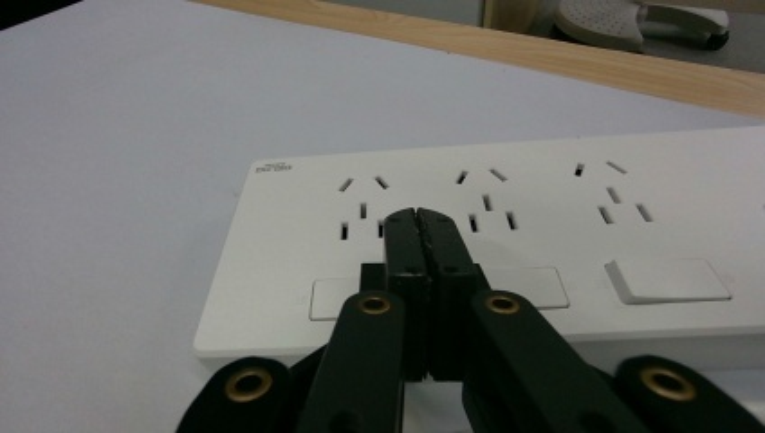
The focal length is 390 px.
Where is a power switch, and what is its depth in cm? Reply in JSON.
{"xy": [652, 282], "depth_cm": 11.0}
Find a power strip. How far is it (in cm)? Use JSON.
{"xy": [612, 224], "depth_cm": 12.7}
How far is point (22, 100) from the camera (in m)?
0.27
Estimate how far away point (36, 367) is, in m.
0.14
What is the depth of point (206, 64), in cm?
29.0
